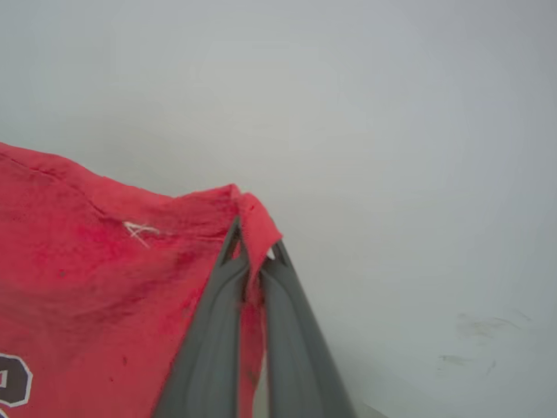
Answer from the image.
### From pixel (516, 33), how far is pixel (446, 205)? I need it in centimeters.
Approx. 20.6 cm

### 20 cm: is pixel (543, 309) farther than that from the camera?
Yes

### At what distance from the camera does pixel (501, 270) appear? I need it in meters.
Approx. 0.423 m

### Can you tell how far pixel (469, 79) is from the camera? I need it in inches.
Approx. 13.2 in

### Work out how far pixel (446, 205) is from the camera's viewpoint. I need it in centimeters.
Approx. 40.4 cm

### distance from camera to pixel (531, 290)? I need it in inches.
Approx. 16.7 in

